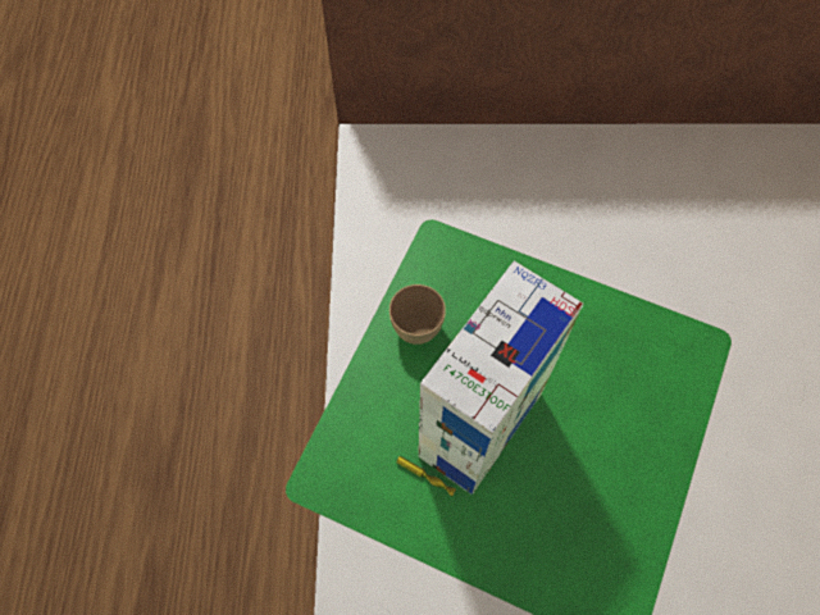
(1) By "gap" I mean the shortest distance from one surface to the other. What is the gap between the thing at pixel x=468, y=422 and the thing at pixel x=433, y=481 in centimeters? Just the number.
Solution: 0.6
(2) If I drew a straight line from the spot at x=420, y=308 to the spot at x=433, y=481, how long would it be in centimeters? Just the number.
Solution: 22.0
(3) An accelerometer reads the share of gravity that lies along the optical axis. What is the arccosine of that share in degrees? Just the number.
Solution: 25
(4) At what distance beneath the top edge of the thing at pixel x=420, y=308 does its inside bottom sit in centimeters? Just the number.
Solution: 5.4
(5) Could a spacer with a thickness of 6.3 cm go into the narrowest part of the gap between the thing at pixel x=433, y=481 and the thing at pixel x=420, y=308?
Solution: Yep.
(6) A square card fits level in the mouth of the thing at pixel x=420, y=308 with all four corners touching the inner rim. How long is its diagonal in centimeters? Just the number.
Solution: 6.5
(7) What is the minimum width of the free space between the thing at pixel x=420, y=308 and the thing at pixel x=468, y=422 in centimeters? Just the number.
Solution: 6.4
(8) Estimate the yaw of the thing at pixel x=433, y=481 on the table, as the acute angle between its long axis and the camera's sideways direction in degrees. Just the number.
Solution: 31
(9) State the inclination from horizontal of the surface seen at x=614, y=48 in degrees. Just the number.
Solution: 90
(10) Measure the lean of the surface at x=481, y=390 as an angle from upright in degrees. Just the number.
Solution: 90
